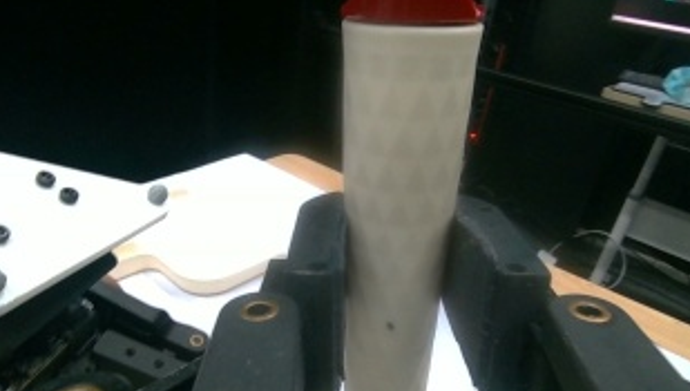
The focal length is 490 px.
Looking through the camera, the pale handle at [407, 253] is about 9.3 cm away.
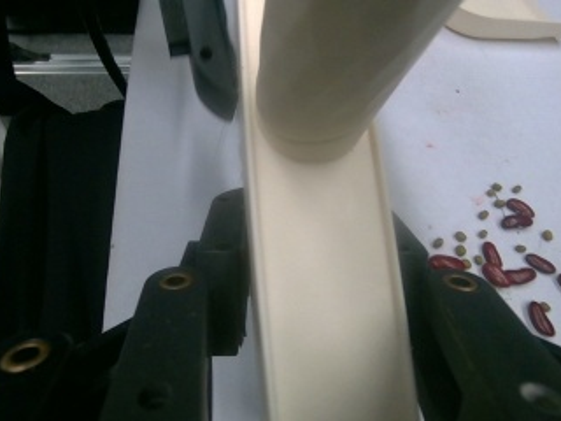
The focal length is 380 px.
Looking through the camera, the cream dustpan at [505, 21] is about 29.4 cm away.
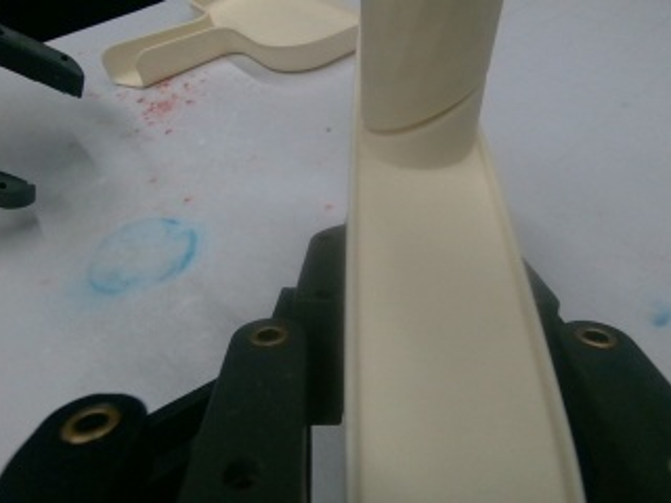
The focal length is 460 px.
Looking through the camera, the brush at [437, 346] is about 7.1 cm away.
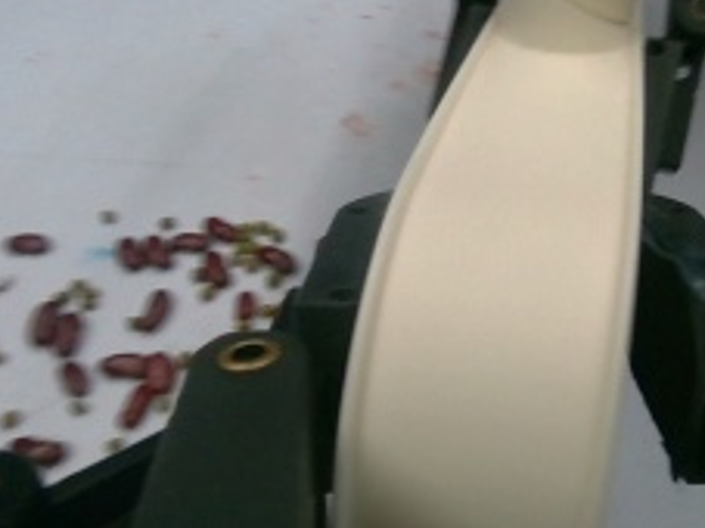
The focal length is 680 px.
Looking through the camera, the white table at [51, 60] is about 34.5 cm away.
